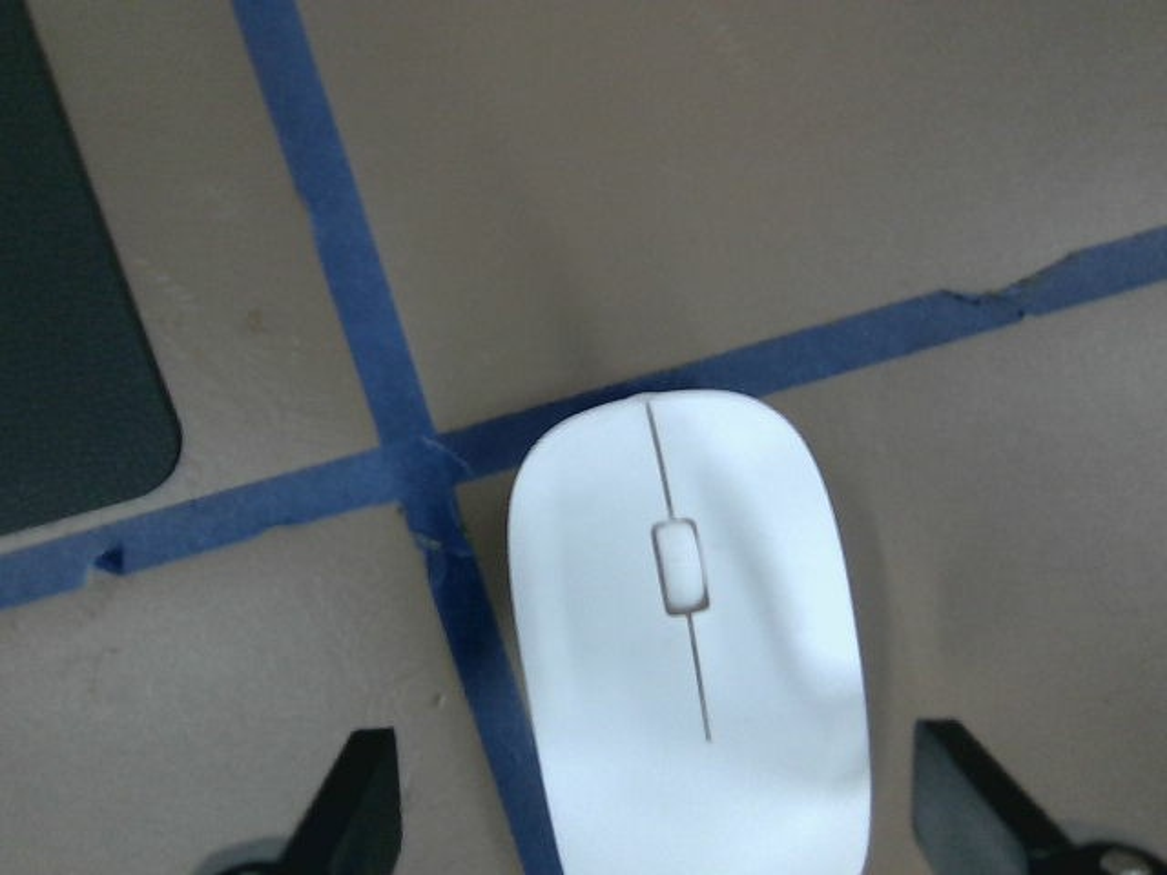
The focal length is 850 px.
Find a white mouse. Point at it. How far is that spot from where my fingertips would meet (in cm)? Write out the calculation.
Where the fingertips would meet: at (649, 742), depth ≈ 16.0 cm
White mouse: at (682, 593), depth ≈ 14.5 cm
Ahead = object depth - fingertip depth = 14.5 - 16.0 = -1.5 cm
Right of the fingertips ≈ 0.5 cm
Down from the fingertips ≈ -3.1 cm
Straight-line distance = √(ahead² + right² + down²) = √((-1.5)² + 0.5² + (-3.1)²) = 3.5 cm
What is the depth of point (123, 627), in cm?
15.7
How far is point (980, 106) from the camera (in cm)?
15.1
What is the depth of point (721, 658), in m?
0.148
